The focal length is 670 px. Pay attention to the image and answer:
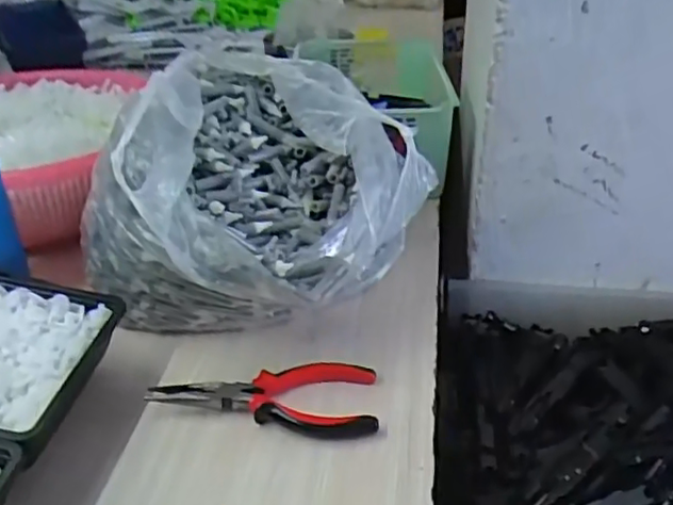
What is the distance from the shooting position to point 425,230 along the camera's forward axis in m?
0.681

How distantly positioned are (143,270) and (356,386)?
7.13 inches

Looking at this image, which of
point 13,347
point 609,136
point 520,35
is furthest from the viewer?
point 609,136

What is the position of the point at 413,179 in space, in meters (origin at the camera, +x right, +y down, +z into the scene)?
(0.062, -0.059, 0.538)

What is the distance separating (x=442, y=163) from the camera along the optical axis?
749mm

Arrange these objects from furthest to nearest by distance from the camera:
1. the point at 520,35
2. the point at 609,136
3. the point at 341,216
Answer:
the point at 609,136 → the point at 520,35 → the point at 341,216

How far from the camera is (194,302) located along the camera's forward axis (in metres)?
0.508

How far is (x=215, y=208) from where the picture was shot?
502mm

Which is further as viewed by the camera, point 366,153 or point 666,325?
point 666,325

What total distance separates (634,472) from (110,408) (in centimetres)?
41.9

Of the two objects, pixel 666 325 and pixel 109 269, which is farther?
pixel 666 325

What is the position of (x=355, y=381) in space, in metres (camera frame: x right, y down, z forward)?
(0.014, 0.096, 0.497)

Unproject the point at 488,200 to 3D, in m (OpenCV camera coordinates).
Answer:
(0.157, -0.053, 0.689)

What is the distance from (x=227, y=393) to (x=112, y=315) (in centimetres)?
10.6

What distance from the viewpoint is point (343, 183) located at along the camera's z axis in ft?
1.799

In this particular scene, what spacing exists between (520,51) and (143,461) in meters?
0.455

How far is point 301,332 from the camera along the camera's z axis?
1.776 feet

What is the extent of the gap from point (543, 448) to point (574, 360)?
0.320ft

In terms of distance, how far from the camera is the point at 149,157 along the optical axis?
0.485 m

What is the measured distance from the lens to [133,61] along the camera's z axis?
121.7 centimetres

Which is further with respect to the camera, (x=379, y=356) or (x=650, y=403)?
(x=650, y=403)

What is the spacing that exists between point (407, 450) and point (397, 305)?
157 mm

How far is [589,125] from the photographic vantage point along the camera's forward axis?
2.102 feet
